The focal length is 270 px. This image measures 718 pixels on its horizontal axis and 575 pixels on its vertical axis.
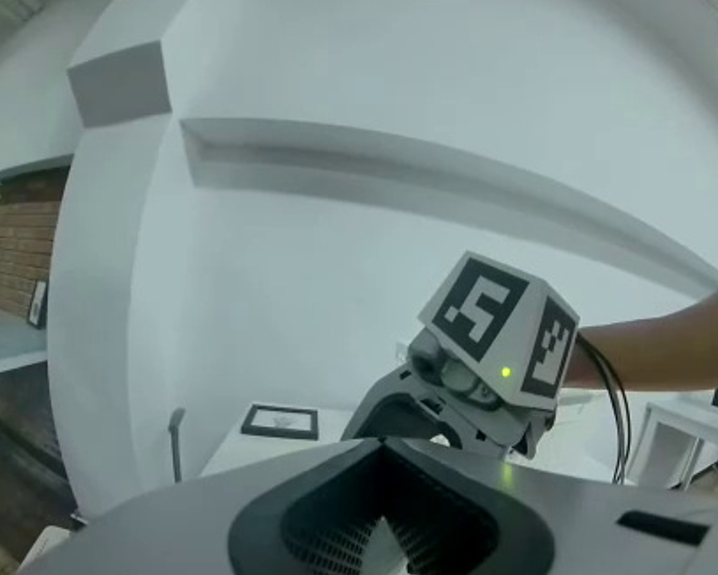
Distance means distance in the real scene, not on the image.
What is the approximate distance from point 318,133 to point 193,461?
3.782 feet

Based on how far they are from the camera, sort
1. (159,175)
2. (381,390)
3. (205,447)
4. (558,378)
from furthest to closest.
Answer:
(205,447) → (159,175) → (381,390) → (558,378)

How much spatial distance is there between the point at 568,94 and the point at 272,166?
1.038 m

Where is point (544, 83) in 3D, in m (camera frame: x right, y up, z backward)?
(0.601, 0.700, -0.652)

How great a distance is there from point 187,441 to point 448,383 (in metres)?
1.032

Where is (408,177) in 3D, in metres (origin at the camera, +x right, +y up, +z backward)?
(0.148, 0.343, -0.785)

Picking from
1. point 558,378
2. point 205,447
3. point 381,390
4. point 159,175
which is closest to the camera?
point 558,378

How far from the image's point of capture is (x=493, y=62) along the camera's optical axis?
649 mm

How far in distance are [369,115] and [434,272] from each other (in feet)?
1.577

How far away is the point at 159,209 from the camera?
0.650m

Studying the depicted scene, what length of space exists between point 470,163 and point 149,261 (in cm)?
93.6

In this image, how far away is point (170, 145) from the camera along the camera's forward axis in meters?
0.632

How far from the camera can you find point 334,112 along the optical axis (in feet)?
2.085

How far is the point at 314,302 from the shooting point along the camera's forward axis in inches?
30.90

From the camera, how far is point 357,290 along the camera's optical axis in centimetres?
78.6

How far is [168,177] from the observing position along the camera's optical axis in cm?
66.0

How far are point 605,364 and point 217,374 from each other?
92.7cm

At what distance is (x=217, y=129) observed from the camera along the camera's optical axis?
2.266 ft

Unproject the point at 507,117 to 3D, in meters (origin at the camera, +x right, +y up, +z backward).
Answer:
(0.424, 0.511, -0.645)

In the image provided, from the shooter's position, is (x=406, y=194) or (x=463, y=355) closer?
(x=463, y=355)

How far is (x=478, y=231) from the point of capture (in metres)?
0.790

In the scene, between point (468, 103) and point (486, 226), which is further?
point (486, 226)
